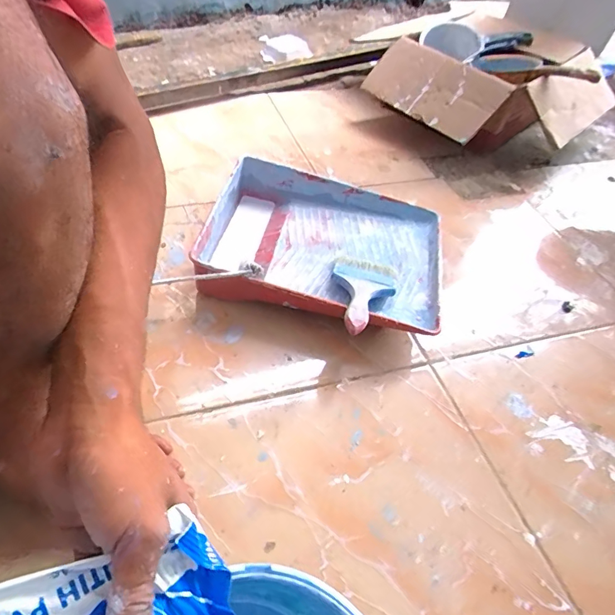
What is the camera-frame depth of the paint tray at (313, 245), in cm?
69.6
